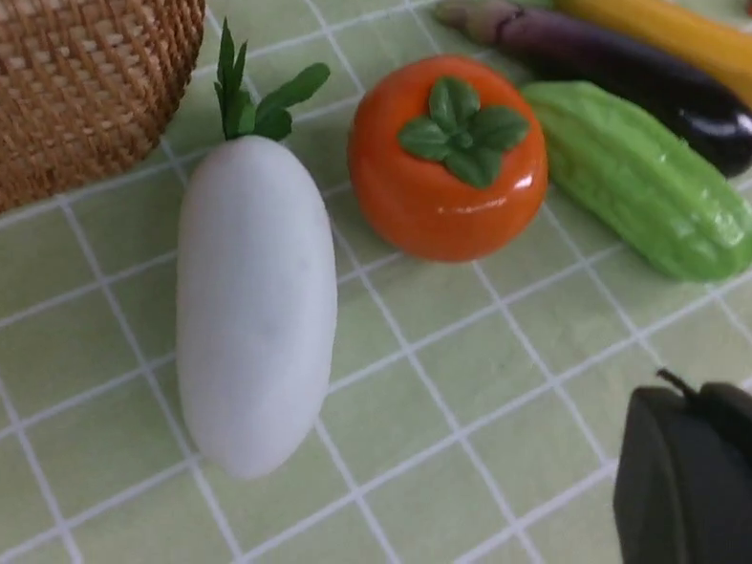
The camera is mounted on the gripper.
At what distance from the camera does the green leaf cap at column 463, row 137 appear? No need to be exact.
approximately 13 inches
What depth does the camera see the eggplant at column 574, row 51 at? No need to be exact.
approximately 16 inches
Which would the camera see as farther away: the radish at column 255, row 247 or the ridged green toy cucumber?
the ridged green toy cucumber
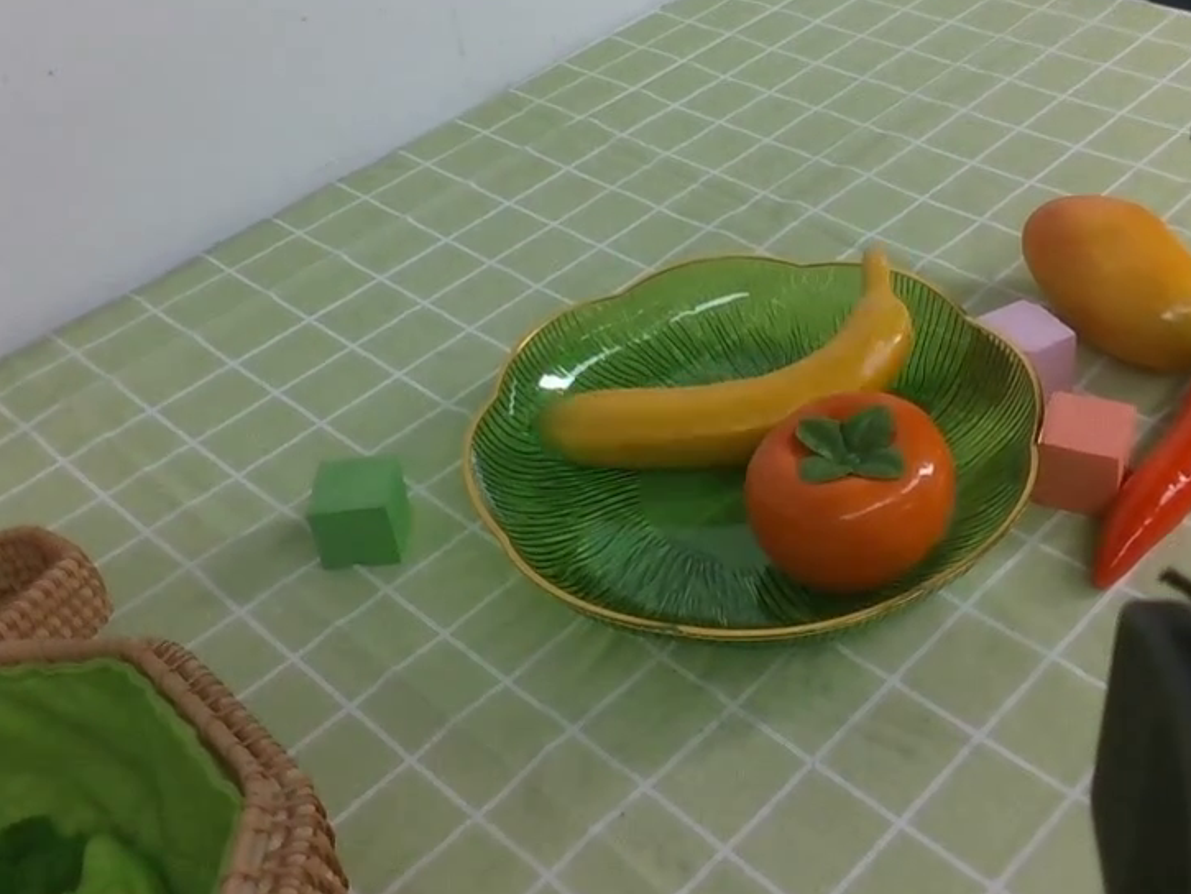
At what distance from the camera does the persimmon at column 848, row 477 appear? No need to be exact.
approximately 23 inches
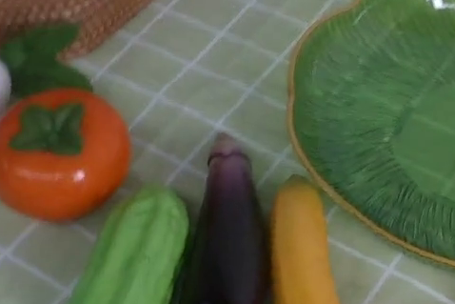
At what distance from the camera does the eggplant at column 227, row 262 appear? No need to be exact.
approximately 18 inches
